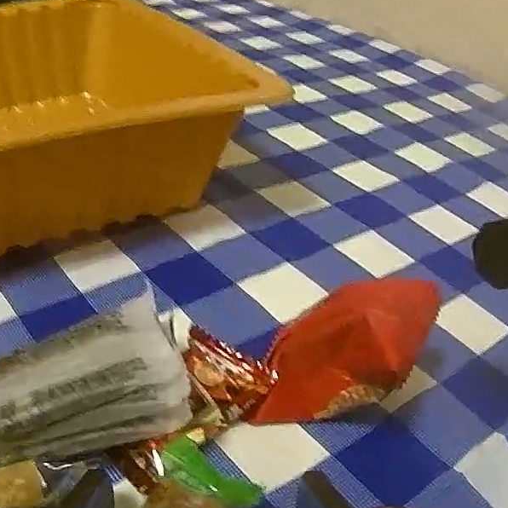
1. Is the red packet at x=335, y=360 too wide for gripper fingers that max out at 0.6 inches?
yes
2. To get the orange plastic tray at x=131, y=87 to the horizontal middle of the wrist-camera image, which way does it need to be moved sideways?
right
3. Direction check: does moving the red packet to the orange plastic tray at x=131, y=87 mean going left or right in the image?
left
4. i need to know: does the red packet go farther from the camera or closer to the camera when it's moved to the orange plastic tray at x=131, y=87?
farther
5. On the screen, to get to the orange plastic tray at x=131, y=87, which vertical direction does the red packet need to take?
up
